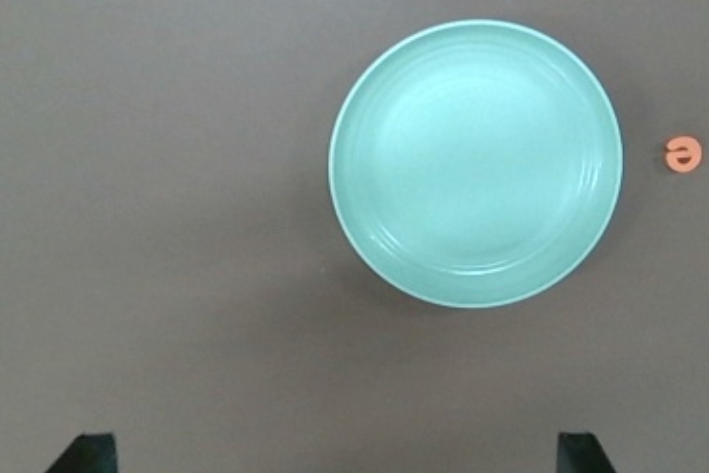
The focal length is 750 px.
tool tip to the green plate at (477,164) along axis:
36.1 centimeters.
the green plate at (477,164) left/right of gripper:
Right.
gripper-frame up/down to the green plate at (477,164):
Up: 3.3 centimeters.
